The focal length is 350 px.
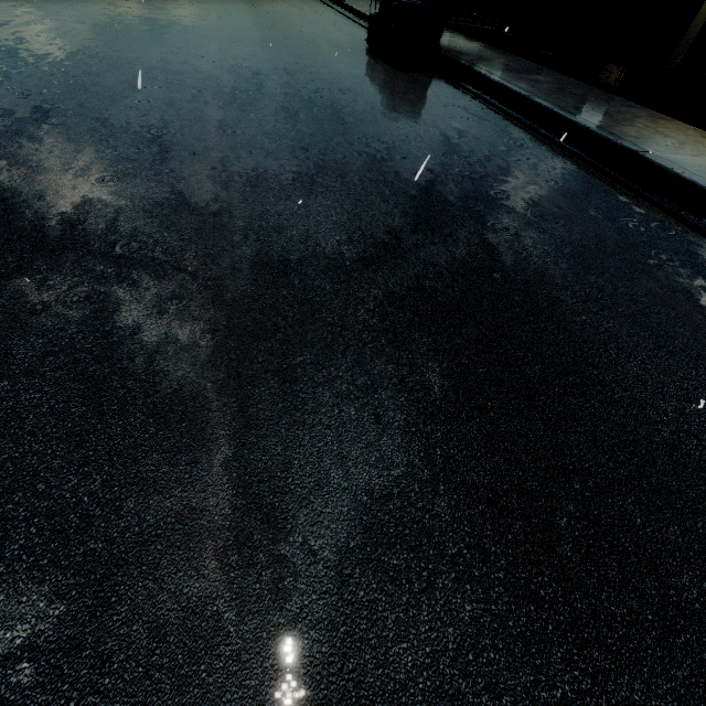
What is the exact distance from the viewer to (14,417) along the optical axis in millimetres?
1725

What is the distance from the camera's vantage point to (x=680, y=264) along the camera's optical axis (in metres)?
3.50

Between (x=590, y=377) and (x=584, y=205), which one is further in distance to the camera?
(x=584, y=205)

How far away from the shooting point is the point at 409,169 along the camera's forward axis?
4.38 meters

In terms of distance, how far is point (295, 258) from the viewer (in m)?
2.86

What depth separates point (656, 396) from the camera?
228 centimetres

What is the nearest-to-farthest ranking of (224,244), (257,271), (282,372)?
1. (282,372)
2. (257,271)
3. (224,244)

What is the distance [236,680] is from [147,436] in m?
1.08

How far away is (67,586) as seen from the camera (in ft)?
4.31

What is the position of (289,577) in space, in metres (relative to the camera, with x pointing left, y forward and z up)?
(0.25, 1.41, -0.90)

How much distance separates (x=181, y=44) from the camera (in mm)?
7746

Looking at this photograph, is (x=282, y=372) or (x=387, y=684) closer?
(x=387, y=684)

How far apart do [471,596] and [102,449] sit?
1.76 metres

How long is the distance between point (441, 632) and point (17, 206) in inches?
164

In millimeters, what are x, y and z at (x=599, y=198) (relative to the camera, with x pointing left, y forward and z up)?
(-3094, 4430, 1945)

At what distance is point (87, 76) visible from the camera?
548cm

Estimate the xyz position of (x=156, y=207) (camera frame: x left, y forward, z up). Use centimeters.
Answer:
(176, 315, 129)

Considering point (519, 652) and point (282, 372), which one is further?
point (282, 372)

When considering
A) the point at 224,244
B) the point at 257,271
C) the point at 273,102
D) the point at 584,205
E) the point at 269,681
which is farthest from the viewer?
the point at 273,102

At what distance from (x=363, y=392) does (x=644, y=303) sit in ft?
8.66

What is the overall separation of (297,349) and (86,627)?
151 cm

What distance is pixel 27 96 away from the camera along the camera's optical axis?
4.64 m

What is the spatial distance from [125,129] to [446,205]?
393cm
